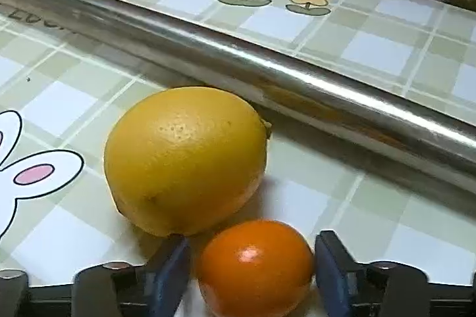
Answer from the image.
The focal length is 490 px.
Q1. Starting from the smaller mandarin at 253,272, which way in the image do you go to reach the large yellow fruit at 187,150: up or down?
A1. up

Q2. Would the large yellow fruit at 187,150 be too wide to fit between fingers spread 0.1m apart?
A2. no

